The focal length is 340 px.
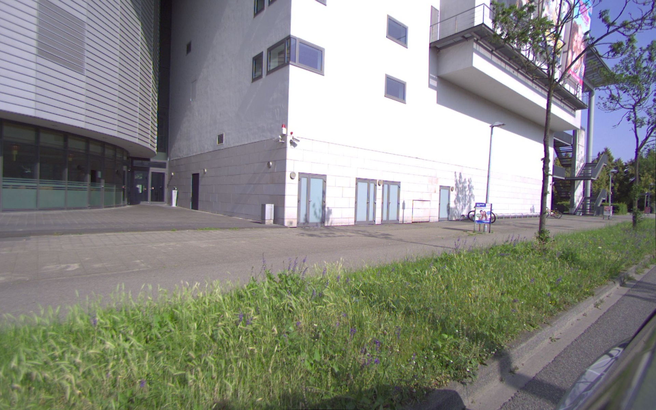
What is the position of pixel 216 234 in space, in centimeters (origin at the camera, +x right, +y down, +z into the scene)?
(-324, 98, 1030)

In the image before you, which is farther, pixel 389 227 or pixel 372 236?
pixel 389 227

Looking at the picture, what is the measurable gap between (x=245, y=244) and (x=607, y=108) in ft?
63.2

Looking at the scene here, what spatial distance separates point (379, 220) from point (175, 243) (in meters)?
11.0

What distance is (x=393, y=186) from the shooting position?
18.0 m

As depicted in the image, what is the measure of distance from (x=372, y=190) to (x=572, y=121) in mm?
25497

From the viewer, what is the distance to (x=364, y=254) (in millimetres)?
7979

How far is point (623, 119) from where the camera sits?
16492 mm

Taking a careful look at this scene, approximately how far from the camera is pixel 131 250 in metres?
7.25

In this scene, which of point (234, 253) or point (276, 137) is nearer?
point (234, 253)

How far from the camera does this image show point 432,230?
14476mm

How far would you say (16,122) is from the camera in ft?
41.5

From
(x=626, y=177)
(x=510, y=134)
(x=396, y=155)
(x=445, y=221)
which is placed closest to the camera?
(x=396, y=155)

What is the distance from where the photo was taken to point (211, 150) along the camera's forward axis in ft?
63.6

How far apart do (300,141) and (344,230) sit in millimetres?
3928

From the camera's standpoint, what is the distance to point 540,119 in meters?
30.7

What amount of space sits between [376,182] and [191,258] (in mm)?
11604

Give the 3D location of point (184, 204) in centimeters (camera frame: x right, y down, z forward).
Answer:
(-937, 19, 2281)

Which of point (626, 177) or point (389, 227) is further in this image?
point (626, 177)

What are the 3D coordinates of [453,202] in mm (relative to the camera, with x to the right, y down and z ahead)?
(8396, 111, 21869)

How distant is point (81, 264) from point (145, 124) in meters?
14.8

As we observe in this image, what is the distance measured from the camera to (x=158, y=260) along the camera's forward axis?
650 centimetres

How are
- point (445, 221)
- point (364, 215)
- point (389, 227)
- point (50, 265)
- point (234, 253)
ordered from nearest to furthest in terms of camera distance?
point (50, 265) < point (234, 253) < point (389, 227) < point (364, 215) < point (445, 221)
